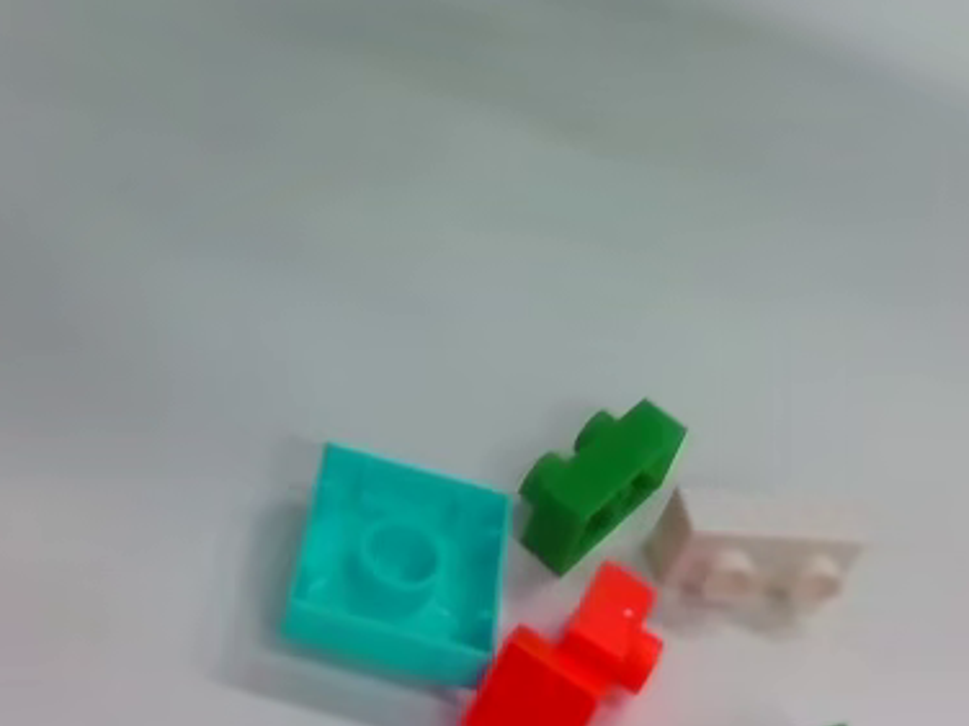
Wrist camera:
Question: Do you know how wide the red block at (606,639) is?
Answer: about 1.4 centimetres

Question: Do you know how wide the teal block at (400,567) is?
Answer: about 3.1 centimetres

Question: how long the green block at (583,495) is?
Answer: about 3.4 centimetres

